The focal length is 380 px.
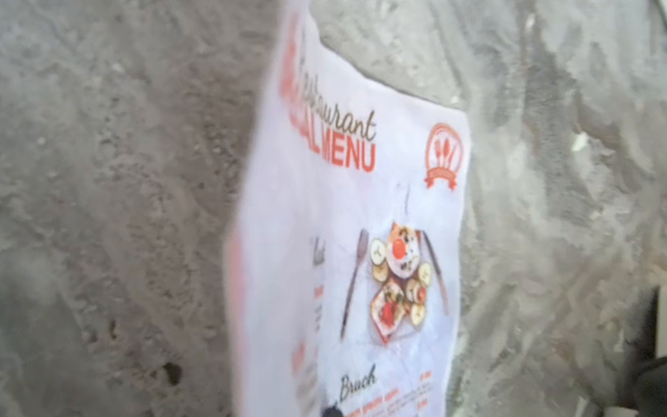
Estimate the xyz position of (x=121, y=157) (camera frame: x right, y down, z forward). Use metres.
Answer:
(-0.047, -0.010, 0.083)

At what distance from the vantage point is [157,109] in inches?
3.40

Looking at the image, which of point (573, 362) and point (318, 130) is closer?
point (318, 130)

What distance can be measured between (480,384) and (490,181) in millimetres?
77

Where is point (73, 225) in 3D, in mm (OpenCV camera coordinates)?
(-55, 3, 79)

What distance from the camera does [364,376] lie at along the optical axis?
0.122 meters

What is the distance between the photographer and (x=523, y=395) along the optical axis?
175 mm

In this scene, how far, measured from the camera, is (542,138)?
168mm

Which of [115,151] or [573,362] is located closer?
[115,151]

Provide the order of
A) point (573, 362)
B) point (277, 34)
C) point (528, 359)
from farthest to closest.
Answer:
point (573, 362) > point (528, 359) > point (277, 34)

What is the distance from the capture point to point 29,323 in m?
0.076

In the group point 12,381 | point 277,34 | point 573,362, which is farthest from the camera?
point 573,362

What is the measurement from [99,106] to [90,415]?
63 mm

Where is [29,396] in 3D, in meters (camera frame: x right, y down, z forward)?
(-0.063, 0.036, 0.076)

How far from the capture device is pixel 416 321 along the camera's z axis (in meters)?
0.134

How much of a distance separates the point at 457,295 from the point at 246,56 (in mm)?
108

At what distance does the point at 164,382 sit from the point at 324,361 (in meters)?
0.044

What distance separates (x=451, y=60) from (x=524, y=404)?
14.4cm

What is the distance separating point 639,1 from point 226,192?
0.236 metres

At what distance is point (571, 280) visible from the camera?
0.624 feet

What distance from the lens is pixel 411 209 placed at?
129mm

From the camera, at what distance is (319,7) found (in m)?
0.107

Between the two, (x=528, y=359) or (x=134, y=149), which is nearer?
(x=134, y=149)
